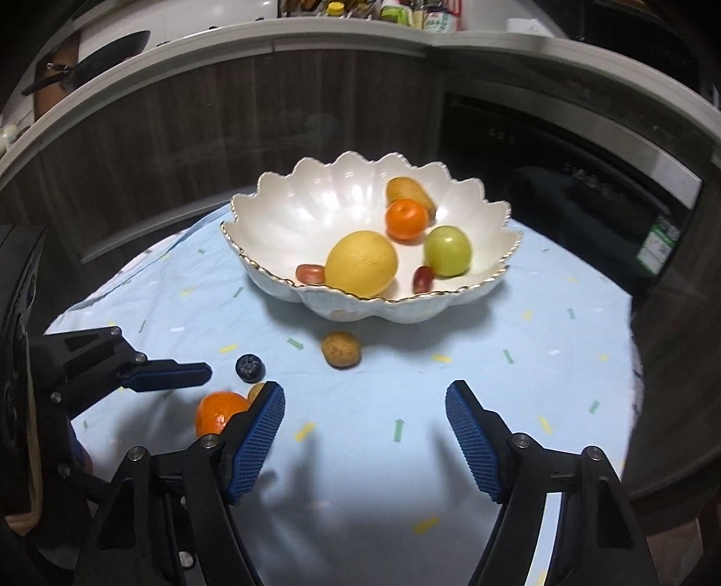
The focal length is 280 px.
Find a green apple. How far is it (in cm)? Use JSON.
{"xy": [447, 250], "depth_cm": 23.5}
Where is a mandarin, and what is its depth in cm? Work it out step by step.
Pixel: (406, 220)
Edges: (385, 221), (428, 221)
Size in the image = 428 - 385 = 43 px
Actual size ≈ 4.6 cm
Distance = focal length · actual size / size in the image = 280 · 4.6 / 43 = 30.0 cm
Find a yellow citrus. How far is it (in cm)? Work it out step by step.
Pixel: (360, 264)
Edges: (329, 251), (395, 274)
Size in the image = √((395 - 329)² + (274 - 251)²) = 70 px
Actual size ≈ 5.5 cm
Distance = focal length · actual size / size in the image = 280 · 5.5 / 70 = 22.0 cm
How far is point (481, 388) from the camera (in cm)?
18.6
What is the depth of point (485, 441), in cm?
7.6
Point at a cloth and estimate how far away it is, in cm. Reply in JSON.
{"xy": [495, 383], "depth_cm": 18.7}
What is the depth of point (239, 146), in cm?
47.1
